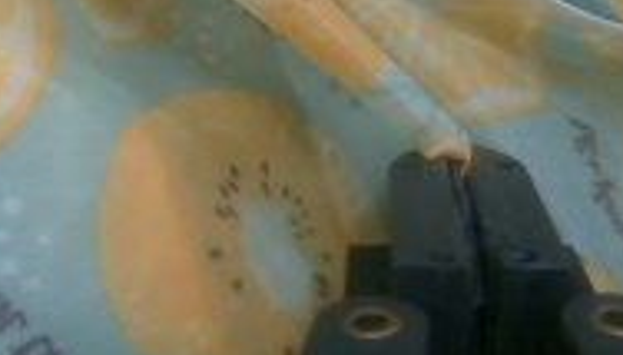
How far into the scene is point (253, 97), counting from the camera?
10.6 centimeters or so.

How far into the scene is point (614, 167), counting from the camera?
12.6 centimeters or so.

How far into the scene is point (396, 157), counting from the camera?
9.9 centimeters or so.

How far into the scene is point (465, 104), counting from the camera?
11.8 centimeters or so.

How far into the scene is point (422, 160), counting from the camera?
9.5 centimeters or so.

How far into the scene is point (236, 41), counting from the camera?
10.5 centimeters or so.

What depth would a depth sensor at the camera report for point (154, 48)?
About 10.3 centimeters from the camera.

